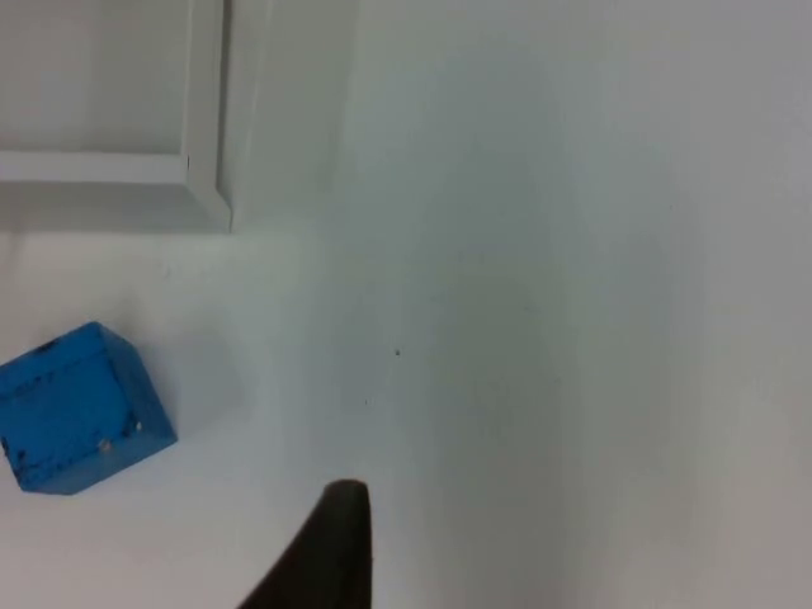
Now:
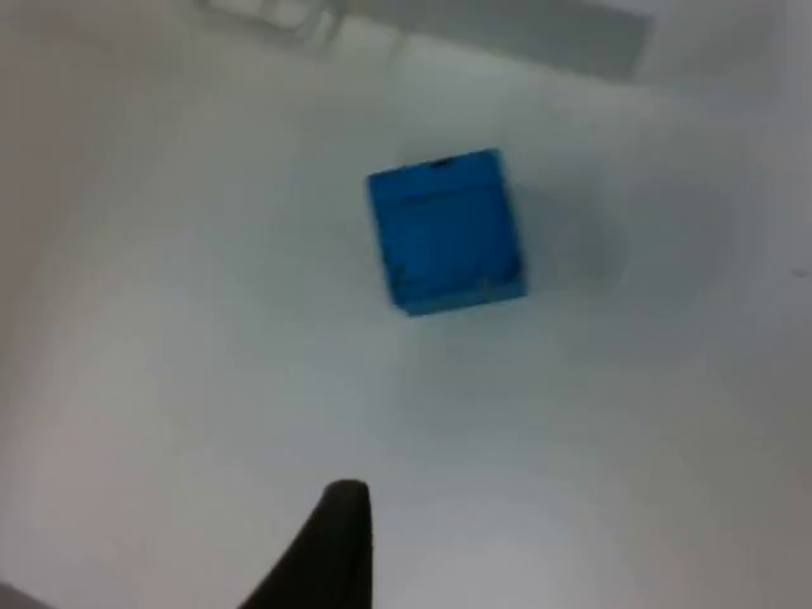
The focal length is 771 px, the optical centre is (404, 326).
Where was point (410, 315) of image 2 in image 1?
[67, 494]
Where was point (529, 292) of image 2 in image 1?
[179, 437]
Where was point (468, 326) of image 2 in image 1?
[130, 486]
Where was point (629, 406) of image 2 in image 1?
[292, 516]
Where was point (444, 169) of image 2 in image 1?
[49, 352]
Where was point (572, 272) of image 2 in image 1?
[215, 410]
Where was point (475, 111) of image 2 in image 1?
[95, 290]
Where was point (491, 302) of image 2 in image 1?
[145, 458]
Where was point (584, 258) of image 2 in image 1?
[222, 395]
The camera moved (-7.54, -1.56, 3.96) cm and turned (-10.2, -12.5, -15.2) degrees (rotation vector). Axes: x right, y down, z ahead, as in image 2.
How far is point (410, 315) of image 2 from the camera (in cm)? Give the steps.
Match in image 1: (67, 494)
Lens distortion: small
With the camera's turn undone = (67, 494) rotated by (10.2, 12.5, 15.2) degrees = (243, 284)
Parallax in x = 243 - 410 = -167 px
Pixels from centre = 243 - 404 = -161 px
Depth = (focal length * move right - pixels from centre * move ahead) / parallax = (771 * (-7.54) - (-161) * 3.96) / (-167) = (-5813.34 - (-637.56)) / (-167) = -5175.78 / (-167) = 31.0 cm
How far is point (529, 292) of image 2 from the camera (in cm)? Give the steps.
Match in image 1: (179, 437)
Lens distortion: small
With the camera's turn undone = (179, 437) rotated by (10.2, 12.5, 15.2) degrees = (350, 260)
Parallax in x = 350 - 529 = -179 px
Pixels from centre = 350 - 404 = -54 px
Depth = (focal length * move right - pixels from centre * move ahead) / parallax = (771 * (-7.54) - (-54) * 3.96) / (-179) = (-5813.34 - (-213.84)) / (-179) = -5599.5 / (-179) = 31.3 cm
